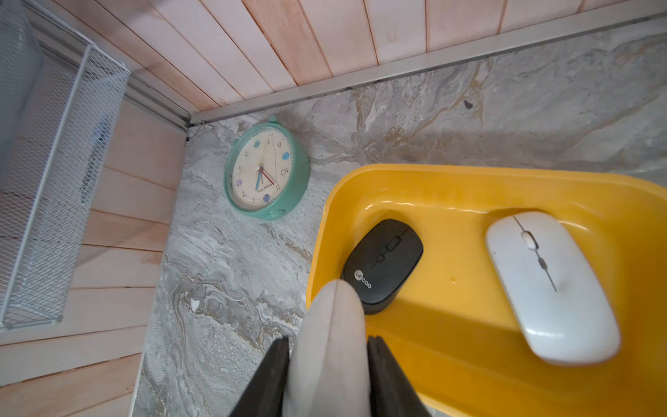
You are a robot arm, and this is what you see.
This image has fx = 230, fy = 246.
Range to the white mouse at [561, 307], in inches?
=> About 6.6 in.
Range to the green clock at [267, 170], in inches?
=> About 12.3 in.
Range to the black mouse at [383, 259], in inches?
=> About 8.8 in.
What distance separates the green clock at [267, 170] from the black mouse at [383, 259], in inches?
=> About 7.3 in.
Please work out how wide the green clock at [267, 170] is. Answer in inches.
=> About 4.7 in.
